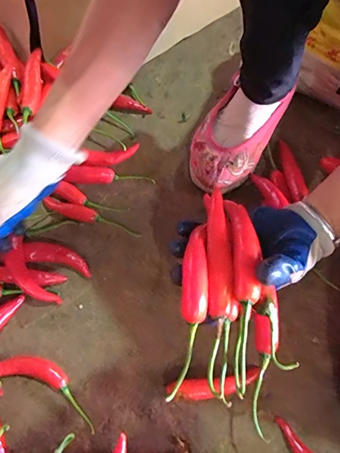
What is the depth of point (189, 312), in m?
0.276
